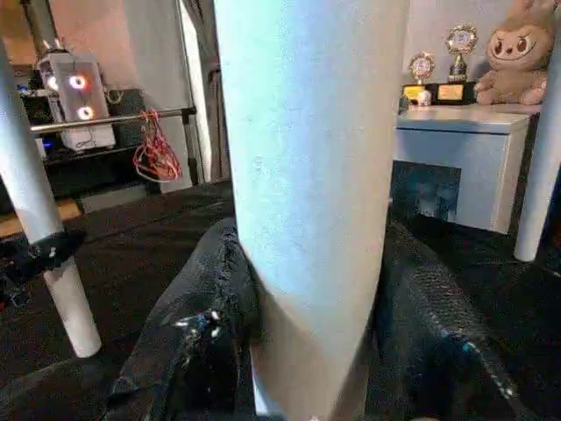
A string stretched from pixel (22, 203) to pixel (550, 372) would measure 51.4 cm.
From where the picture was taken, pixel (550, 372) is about 32.8 cm away.
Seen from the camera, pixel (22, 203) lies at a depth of 30.1 cm.
